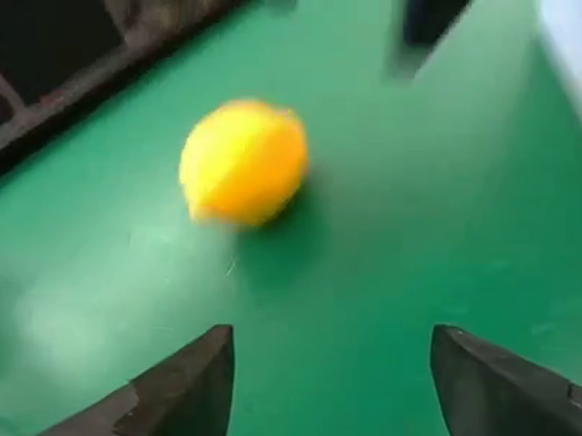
The gripper's remaining advance to be level with the yellow lemon near 245,151 is 4 inches.
To line up with the yellow lemon near 245,151, the gripper must shift left.
